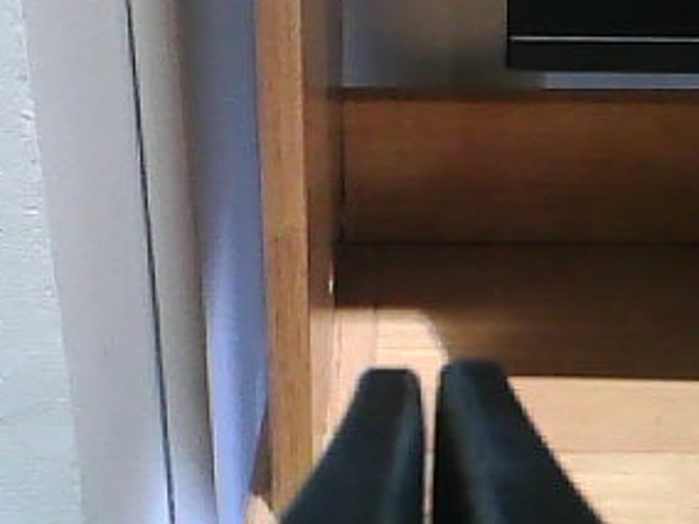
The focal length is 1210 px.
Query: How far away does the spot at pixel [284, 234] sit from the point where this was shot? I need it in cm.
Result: 40.2
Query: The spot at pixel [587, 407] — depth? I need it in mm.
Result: 515
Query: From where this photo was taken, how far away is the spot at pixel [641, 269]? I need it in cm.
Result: 61.7
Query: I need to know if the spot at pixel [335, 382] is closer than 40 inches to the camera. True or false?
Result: True.
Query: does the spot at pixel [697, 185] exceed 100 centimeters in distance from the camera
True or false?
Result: False.
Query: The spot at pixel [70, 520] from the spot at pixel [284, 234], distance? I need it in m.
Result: 0.145
